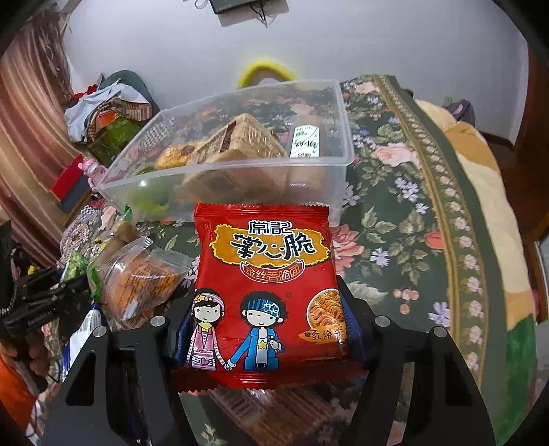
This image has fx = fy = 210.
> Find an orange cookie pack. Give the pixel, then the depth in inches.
(141,285), 5 in
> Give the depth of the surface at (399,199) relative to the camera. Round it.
6 in
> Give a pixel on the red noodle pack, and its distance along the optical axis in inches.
(264,285), 4 in
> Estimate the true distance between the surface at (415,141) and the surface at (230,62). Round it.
52 in
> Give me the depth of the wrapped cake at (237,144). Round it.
5 in
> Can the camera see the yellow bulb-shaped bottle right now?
no
